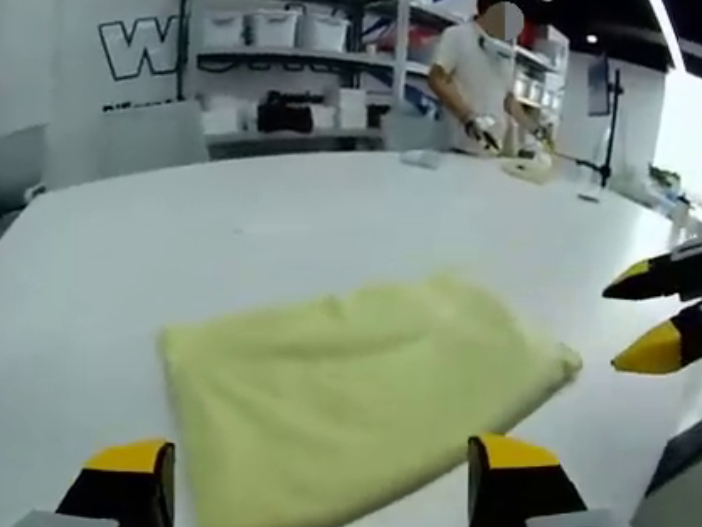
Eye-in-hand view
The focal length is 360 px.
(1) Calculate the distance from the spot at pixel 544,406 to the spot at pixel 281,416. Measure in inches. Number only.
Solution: 6.3
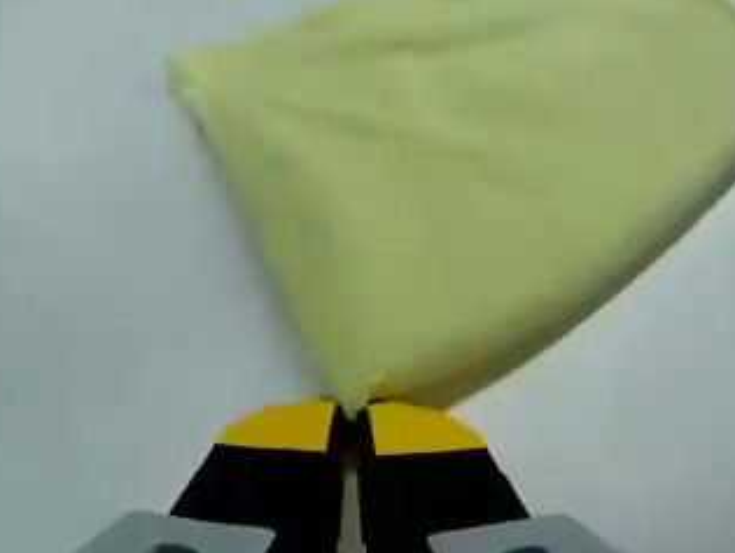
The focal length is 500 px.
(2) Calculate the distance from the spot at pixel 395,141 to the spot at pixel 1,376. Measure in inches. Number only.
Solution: 6.6
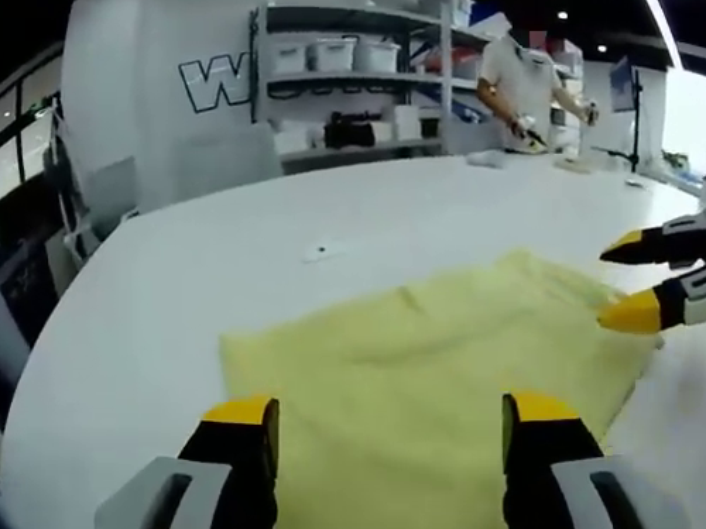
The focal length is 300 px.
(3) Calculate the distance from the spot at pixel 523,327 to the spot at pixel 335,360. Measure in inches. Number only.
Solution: 6.2
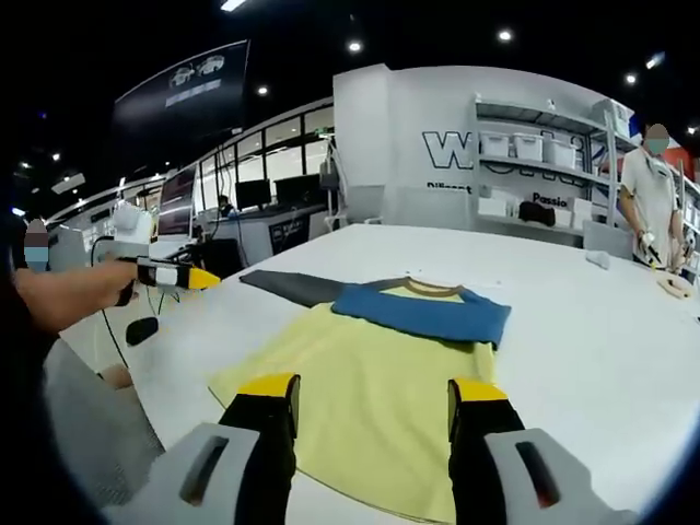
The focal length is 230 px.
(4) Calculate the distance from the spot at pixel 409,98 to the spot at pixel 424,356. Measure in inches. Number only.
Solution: 115.5
